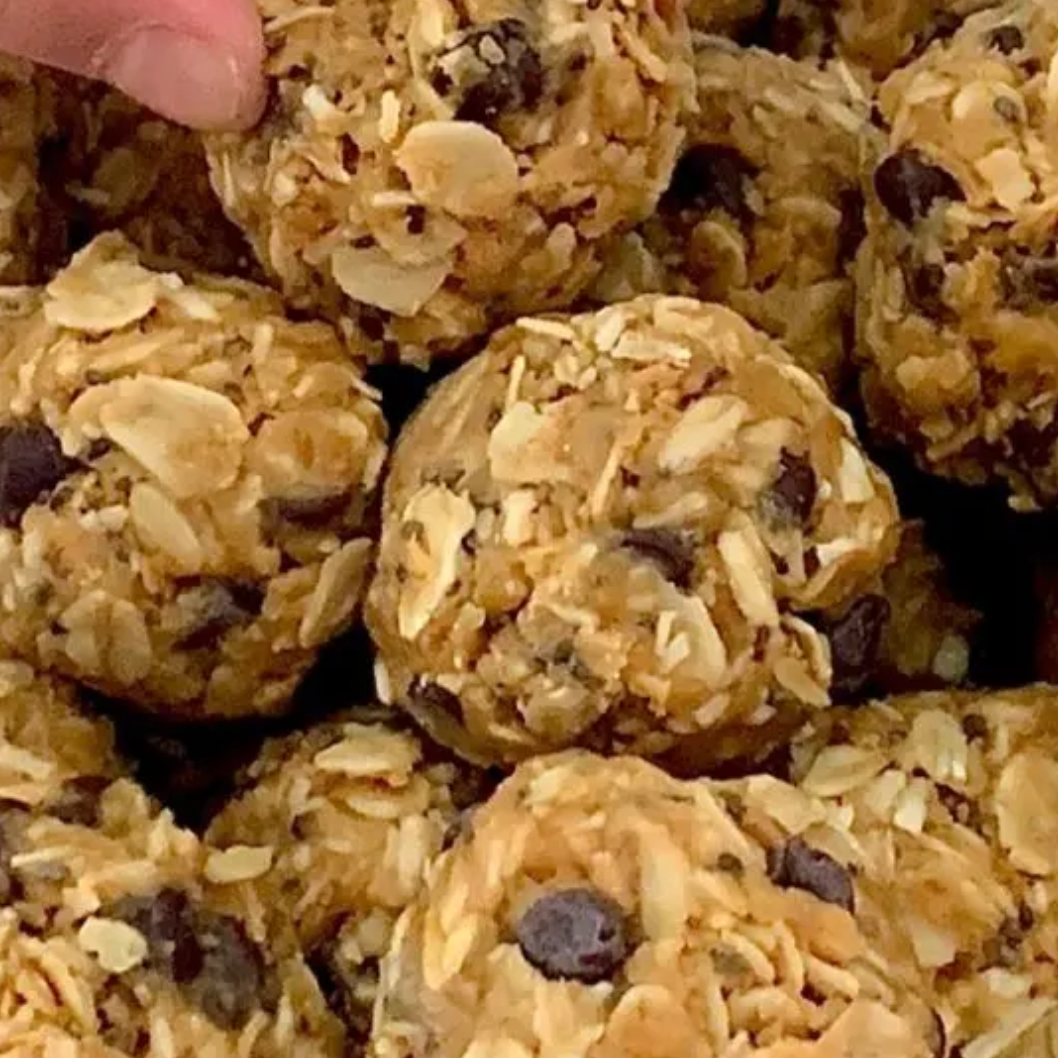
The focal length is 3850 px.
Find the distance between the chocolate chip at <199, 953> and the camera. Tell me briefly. About 23.1 centimeters.
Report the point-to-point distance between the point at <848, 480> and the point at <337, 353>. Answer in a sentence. They're about 3.4 centimeters apart.
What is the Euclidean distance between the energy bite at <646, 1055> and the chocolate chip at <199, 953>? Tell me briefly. 2.9 centimeters
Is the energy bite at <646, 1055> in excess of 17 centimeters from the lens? yes
